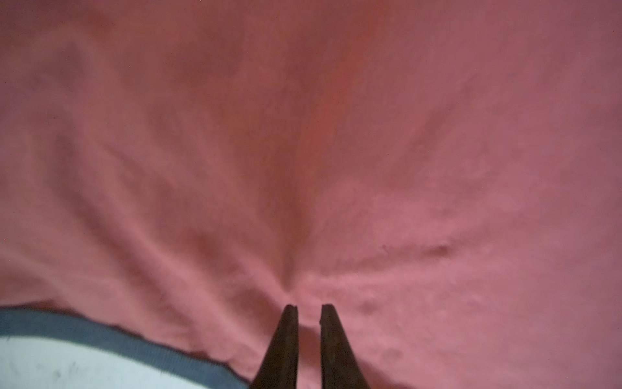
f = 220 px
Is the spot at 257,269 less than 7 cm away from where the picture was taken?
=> no
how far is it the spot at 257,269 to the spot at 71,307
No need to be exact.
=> approx. 10 cm
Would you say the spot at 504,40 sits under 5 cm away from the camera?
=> no
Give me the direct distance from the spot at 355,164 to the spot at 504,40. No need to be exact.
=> approx. 7 cm
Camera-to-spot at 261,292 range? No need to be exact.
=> approx. 11 cm
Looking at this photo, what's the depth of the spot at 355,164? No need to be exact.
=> approx. 9 cm
